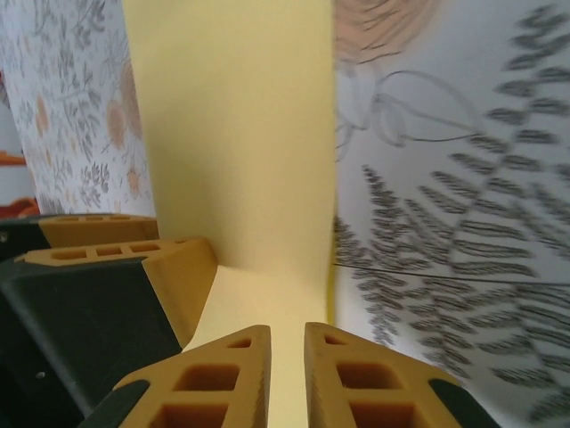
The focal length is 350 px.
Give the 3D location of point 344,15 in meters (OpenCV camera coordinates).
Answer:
(0.014, -0.049, 0.086)

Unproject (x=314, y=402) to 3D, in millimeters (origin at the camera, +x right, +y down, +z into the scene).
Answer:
(5, 36, 66)

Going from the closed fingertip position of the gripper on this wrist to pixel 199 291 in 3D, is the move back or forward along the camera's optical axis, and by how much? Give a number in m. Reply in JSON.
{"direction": "forward", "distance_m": 0.038}

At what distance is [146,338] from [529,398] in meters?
0.103

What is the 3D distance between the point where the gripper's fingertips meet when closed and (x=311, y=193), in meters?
0.044

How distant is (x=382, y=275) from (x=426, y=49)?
56mm

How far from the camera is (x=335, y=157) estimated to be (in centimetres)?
9.8

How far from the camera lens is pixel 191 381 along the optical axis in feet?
0.232

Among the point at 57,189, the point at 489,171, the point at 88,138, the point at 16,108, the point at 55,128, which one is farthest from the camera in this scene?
the point at 16,108

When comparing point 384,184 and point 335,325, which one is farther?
point 335,325

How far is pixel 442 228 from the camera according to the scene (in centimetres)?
8.0

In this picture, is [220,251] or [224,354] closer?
[224,354]

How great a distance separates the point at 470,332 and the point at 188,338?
0.285 feet

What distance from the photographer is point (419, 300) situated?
0.292 ft

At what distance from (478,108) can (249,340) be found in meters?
0.070

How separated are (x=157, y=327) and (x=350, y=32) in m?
0.103

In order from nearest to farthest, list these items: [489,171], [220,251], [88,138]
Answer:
[489,171]
[220,251]
[88,138]

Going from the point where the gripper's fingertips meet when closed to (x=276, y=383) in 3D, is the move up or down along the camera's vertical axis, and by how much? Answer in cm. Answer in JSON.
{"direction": "down", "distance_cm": 3.8}

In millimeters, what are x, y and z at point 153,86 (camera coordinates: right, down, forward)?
(-60, -57, 159)

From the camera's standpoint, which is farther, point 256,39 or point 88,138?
point 88,138

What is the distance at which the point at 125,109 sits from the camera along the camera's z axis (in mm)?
202

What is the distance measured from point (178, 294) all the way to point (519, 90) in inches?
4.24

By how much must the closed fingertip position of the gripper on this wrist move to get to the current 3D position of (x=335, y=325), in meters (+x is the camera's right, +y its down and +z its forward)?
(0.015, 0.002, 0.020)

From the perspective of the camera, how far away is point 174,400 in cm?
5.9

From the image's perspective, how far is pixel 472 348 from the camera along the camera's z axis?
0.081 meters

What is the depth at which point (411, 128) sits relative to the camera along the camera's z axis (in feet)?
0.263

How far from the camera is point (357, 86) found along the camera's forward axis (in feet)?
0.289
